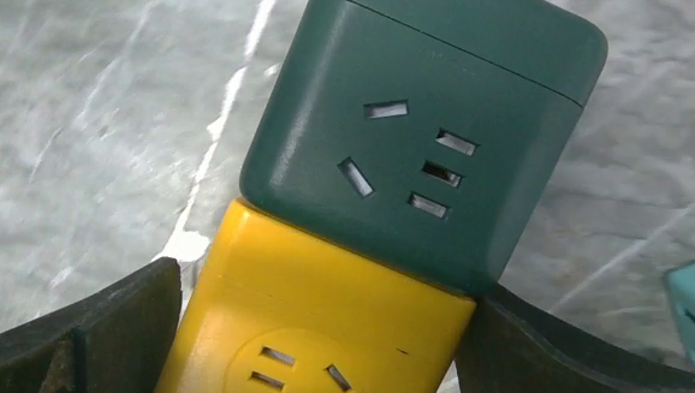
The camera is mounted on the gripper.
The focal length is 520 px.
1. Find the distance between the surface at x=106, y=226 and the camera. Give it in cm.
Approximately 17.3 cm.
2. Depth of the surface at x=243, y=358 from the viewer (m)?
Looks like 0.108 m.
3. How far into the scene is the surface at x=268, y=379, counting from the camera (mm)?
Roughly 110 mm from the viewpoint.
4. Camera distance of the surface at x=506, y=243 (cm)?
I'd estimate 10.8 cm.
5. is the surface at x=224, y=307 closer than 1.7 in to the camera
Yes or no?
no
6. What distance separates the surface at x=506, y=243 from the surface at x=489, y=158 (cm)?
That's roughly 1.8 cm.
